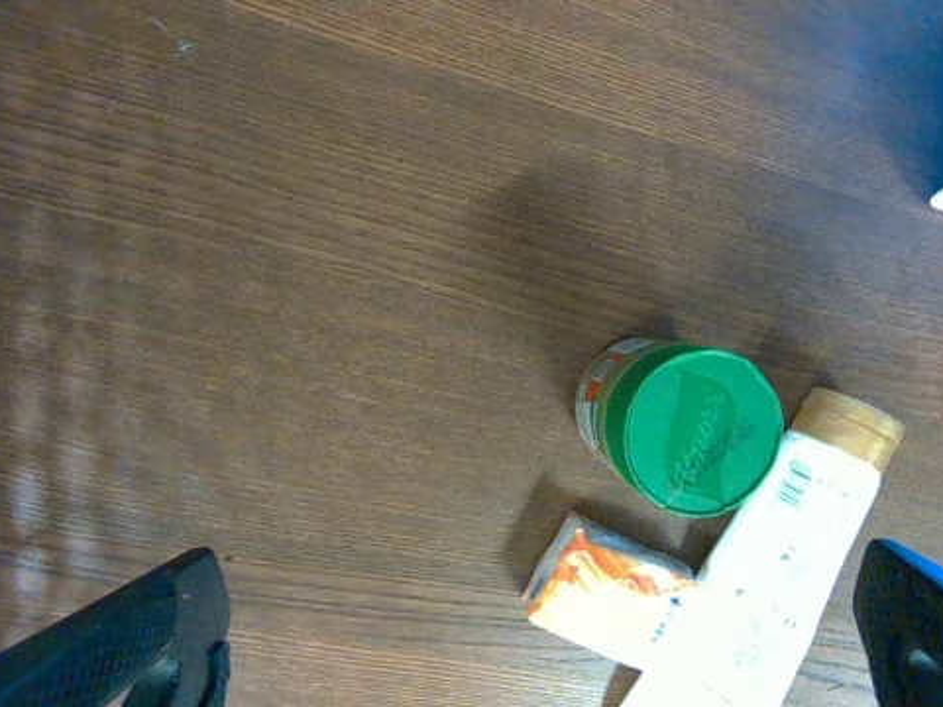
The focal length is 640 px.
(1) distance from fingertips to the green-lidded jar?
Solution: ~15.6 centimeters
